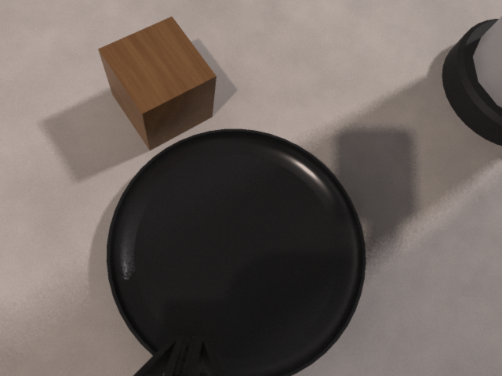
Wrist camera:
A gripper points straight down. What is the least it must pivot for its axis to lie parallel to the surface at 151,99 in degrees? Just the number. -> 90
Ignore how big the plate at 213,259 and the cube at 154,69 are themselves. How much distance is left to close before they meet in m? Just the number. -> 0.008
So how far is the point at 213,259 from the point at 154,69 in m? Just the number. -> 0.101
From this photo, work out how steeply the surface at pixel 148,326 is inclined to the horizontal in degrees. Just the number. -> 26
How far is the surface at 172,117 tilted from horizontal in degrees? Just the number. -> 90
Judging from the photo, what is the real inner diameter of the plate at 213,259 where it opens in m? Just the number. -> 0.130
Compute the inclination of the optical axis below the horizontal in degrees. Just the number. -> 69
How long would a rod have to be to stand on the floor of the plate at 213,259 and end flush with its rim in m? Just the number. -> 0.009
